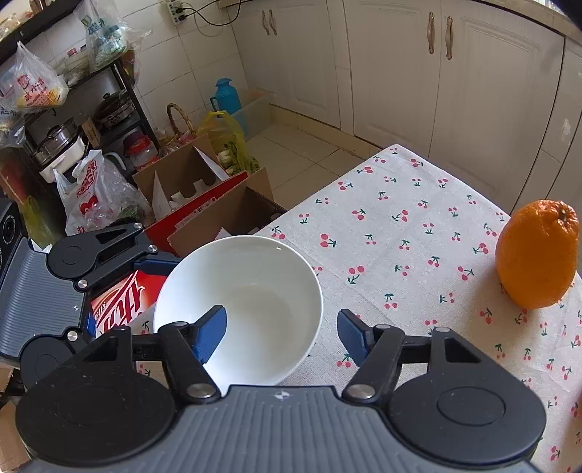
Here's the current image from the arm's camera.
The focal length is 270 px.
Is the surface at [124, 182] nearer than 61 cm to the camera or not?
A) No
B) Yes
A) No
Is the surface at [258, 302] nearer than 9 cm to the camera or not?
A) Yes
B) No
B) No
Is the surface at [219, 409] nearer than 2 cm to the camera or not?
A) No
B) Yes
A) No
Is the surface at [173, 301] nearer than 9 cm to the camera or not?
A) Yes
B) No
B) No
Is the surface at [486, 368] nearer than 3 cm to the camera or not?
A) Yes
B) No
B) No
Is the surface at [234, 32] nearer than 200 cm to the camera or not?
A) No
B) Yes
B) Yes
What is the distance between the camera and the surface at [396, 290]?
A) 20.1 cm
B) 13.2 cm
A) 20.1 cm
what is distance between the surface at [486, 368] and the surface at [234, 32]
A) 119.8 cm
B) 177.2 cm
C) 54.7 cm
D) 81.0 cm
B) 177.2 cm
